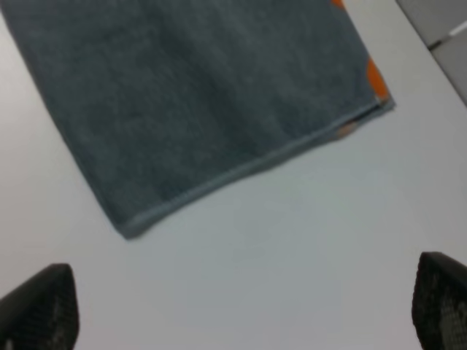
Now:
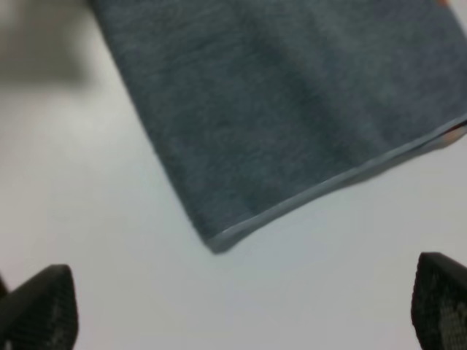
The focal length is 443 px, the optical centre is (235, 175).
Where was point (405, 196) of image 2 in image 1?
[304, 183]
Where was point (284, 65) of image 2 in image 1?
[193, 60]
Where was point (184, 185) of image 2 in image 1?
[94, 174]
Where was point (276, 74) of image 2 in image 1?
[185, 68]
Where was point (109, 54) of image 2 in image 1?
[12, 41]
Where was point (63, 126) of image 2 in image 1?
out of view
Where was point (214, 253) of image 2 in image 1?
[126, 239]
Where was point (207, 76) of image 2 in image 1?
[116, 67]
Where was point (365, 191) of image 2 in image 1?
[269, 179]
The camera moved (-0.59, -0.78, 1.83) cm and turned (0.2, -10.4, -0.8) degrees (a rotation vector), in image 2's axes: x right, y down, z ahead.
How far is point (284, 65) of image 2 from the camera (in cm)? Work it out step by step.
Match in image 1: (193, 60)
Lens distortion: small
With the camera's turn undone = (193, 60) rotated by (-0.2, 10.4, 0.8) degrees = (275, 62)
Disparity in x = 275 - 284 = -9 px, too small to triangulate
Depth ≈ 38.2 cm
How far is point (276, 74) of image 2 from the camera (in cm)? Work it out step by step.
Match in image 1: (185, 68)
Lens distortion: small
With the camera's turn undone = (185, 68) rotated by (-0.2, 10.4, 0.8) degrees = (267, 70)
Disparity in x = 267 - 276 = -9 px, too small to triangulate
Depth ≈ 38.0 cm
